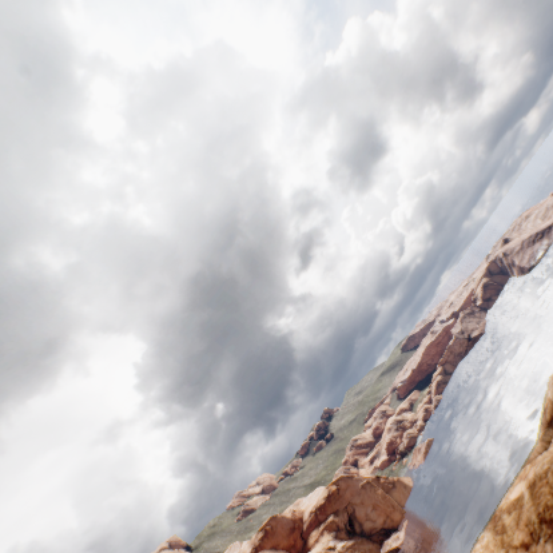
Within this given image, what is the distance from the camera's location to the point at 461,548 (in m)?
60.6

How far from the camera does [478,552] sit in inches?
144

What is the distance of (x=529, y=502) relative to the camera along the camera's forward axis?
3213 mm

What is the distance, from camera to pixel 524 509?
10.8ft

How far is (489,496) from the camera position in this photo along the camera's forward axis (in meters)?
63.1

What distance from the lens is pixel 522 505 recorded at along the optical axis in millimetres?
3364

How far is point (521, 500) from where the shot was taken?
3.47 meters

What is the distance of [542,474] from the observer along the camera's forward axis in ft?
10.6

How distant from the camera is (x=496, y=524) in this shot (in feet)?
12.0
